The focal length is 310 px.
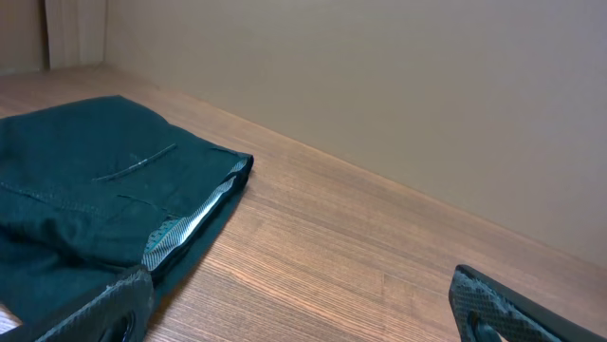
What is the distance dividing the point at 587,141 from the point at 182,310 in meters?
0.66

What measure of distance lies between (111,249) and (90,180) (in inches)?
4.70

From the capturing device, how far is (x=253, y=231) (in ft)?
1.20

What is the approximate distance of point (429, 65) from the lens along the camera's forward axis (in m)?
0.52

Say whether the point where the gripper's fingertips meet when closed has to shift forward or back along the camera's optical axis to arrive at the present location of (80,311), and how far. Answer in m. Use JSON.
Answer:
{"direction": "back", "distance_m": 0.030}

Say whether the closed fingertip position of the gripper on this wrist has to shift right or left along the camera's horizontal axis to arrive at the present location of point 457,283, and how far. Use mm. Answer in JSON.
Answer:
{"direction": "right", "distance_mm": 47}

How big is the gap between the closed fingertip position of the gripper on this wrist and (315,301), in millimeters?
236

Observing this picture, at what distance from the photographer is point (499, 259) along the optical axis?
50.6 cm

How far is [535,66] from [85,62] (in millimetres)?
829

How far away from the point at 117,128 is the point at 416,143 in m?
0.49

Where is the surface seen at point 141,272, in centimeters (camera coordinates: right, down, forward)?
(-4.8, 2.9, 8.9)

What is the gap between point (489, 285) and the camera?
0.08 metres

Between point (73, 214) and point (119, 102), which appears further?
point (119, 102)

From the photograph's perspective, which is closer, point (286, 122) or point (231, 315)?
point (231, 315)

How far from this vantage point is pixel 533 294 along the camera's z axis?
0.45 meters

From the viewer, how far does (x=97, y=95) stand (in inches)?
20.47

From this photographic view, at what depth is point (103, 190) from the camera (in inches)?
10.79

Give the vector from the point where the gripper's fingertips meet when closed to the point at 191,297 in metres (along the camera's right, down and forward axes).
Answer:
(-0.099, 0.077, 0.174)

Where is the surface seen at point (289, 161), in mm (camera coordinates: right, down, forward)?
(-26, -19, 551)

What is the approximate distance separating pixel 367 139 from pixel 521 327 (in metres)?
0.55

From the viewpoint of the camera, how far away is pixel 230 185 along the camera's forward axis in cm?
39.7

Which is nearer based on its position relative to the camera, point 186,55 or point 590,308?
point 590,308

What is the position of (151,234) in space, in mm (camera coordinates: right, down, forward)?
(-126, 51, 251)

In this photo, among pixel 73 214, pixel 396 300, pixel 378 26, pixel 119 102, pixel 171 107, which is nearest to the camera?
pixel 73 214

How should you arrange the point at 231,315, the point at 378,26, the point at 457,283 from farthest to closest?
the point at 378,26
the point at 231,315
the point at 457,283

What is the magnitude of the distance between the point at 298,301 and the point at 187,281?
0.353 ft

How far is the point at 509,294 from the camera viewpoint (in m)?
0.07
